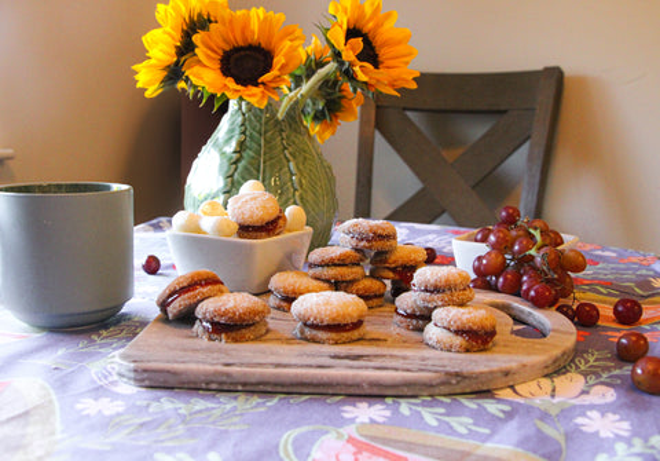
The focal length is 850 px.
Seen from the camera, the leaf-patterned ceramic vase at pixel (267, 164) lies further off than the sandwich cookie at pixel (329, 317) by about 241 mm.
The actual distance between the white ceramic bowl at pixel (239, 256) and the leaf-patterned ceramic vase at pixel (267, 164) is close to 145 mm.
Between the pale cookie at pixel (231, 318) and the white ceramic bowl at pixel (239, 256), the greater distance from the camera belongs to the white ceramic bowl.
Between pixel (349, 264) and the wooden cutting board, the one closer to the camera is the wooden cutting board.
The camera's distance to pixel (102, 223) comes out to 648 mm.
The camera is separated from pixel (264, 386) by 565 mm.
Seen from the camera, pixel (561, 351) lies at a depth of 611 mm.
